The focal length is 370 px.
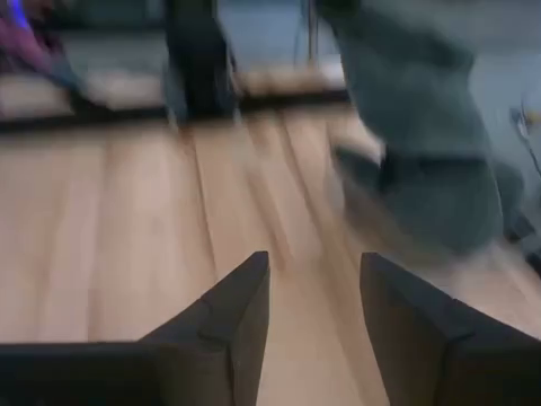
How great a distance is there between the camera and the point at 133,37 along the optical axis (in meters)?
0.825

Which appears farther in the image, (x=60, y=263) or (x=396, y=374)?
(x=60, y=263)

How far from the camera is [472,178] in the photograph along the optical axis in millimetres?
361

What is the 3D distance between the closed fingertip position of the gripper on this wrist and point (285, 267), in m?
0.330

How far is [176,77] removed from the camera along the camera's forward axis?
0.593m

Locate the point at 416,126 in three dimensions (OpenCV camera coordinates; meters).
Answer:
(0.138, -0.072, 0.340)

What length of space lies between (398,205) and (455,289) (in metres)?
0.129

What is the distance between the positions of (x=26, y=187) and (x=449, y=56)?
537mm

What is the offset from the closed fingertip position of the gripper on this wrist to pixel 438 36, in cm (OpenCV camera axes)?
(13.2, -16.4, 20.2)

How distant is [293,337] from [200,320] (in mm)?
333

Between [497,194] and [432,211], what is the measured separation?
6.9 centimetres

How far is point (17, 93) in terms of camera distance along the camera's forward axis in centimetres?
64.3

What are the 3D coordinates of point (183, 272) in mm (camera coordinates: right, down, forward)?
(-100, 80, 424)

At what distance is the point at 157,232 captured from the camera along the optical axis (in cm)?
46.2

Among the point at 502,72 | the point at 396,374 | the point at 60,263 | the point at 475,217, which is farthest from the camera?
the point at 502,72

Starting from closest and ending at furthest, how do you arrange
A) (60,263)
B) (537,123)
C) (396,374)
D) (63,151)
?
(396,374), (60,263), (63,151), (537,123)

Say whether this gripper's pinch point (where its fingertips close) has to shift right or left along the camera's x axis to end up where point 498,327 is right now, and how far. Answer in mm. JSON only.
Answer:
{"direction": "right", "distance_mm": 25}

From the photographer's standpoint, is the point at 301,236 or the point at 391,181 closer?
the point at 391,181

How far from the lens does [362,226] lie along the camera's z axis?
47.3cm

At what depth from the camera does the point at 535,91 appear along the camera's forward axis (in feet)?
7.975

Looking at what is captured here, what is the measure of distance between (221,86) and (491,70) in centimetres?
279.4

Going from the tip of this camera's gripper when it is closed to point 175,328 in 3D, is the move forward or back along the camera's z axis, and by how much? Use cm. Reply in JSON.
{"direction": "back", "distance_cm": 4.6}

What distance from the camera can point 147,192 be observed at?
0.511m

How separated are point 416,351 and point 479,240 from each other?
36.3 cm

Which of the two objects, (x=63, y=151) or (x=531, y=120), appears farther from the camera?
(x=531, y=120)

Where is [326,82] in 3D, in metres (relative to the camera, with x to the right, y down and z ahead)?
(0.110, -0.234, 0.711)

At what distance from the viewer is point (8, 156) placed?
1.808 feet
